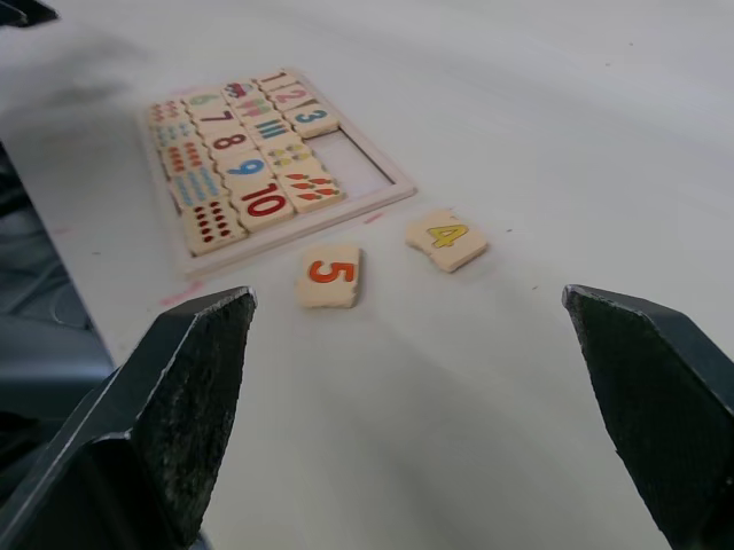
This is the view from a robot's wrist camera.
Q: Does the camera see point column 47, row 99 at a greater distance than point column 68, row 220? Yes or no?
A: Yes.
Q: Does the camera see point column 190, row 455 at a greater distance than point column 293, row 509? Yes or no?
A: No.
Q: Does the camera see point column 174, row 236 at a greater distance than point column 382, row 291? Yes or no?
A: Yes.
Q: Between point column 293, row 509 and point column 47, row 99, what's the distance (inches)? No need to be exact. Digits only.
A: 15
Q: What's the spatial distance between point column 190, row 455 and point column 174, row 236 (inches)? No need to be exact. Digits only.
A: 7
